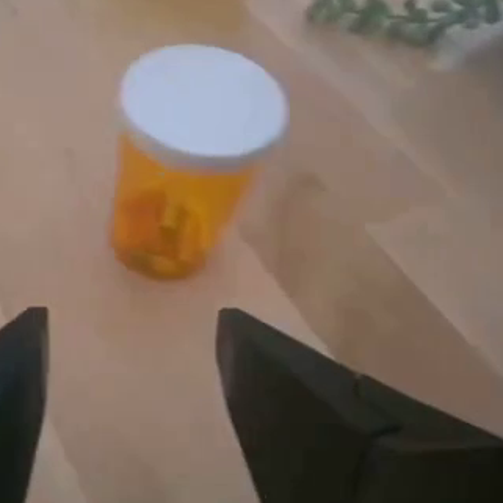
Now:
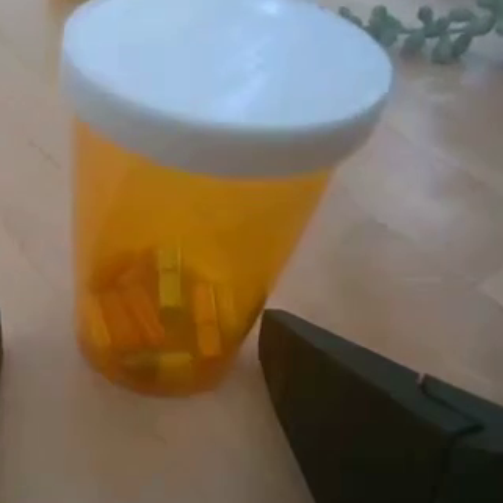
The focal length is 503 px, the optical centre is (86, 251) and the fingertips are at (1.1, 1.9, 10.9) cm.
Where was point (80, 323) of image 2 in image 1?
[113, 228]
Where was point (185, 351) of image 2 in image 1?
[169, 258]
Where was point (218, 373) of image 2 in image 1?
[191, 271]
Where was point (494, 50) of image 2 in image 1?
[465, 39]
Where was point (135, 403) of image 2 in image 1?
[139, 281]
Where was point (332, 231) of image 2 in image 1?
[281, 177]
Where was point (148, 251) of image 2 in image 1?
[161, 192]
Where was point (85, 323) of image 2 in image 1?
[116, 228]
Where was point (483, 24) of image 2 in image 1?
[454, 17]
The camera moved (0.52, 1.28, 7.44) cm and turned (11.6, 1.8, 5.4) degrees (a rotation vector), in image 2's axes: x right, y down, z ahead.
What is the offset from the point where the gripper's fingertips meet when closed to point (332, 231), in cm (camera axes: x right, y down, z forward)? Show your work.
Same point in image 1: (281, 177)
Lens distortion: small
With the camera's turn undone = (281, 177) rotated by (-11.6, -1.8, -5.4) degrees = (258, 263)
Shift in x = 258 - 332 = -74 px
Pixels from centre = 258 - 86 = 172 px
Depth = (focal length * move right - pixels from centre * move ahead) / shift = (503 * 0.52 - 172 * 7.44) / (-74) = (261.56 - 1279.68) / (-74) = -1018.12 / (-74) = 13.8 cm
Right of the camera = (x - centre x) * depth / focal length = (332 - 86) * 13.8 / 503 = 6.7 cm
Down from the camera = (y - centre y) * depth / focal length = (231 - 251) * 13.8 / 503 = -0.5 cm
Offset = (right, down, depth) - fingertips = (6.7, -0.5, 13.8) - (1.1, 1.9, 10.9) = (5.6, -2.4, 2.9) cm
Would closing now pinch that exact spot? no
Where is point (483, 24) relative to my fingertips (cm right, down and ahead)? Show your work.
Same point in image 1: (454, 17)
Lens distortion: small
With the camera's turn undone = (454, 17) rotated by (-11.6, -1.8, -5.4) degrees = (388, 106)
Shift in x = 388 - 483 = -95 px
Pixels from centre = 388 - 86 = 302 px
Depth = (focal length * move right - pixels from centre * move ahead) / shift = (503 * 0.52 - 302 * 7.44) / (-95) = (261.56 - 2246.88) / (-95) = -1985.32 / (-95) = 20.9 cm
Right of the camera ≈ 16.8 cm
Down from the camera ≈ -9.6 cm
Offset = (right, down, depth) - fingertips = (16.8, -9.6, 20.9) - (1.1, 1.9, 10.9) = (15.7, -11.5, 10.0) cm
Would closing now pinch that exact spot? no
